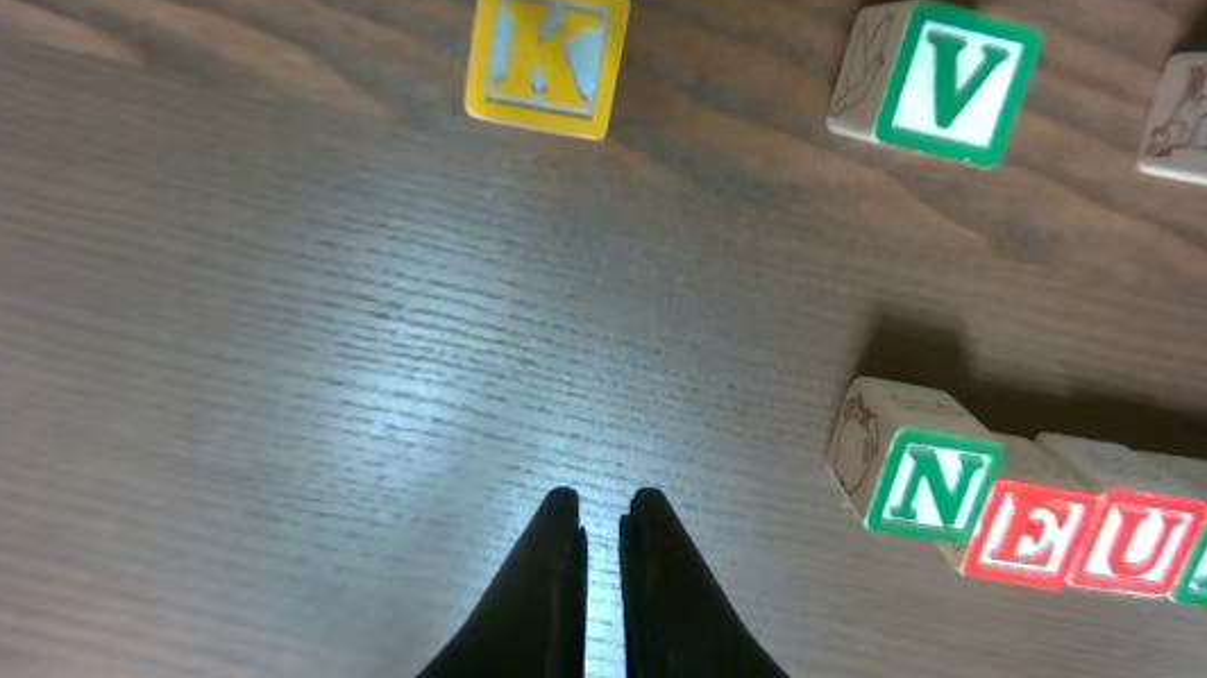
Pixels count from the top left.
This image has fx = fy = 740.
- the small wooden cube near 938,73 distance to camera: 6 inches
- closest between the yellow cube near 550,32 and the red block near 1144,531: The yellow cube
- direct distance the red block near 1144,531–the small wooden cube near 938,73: 5 inches
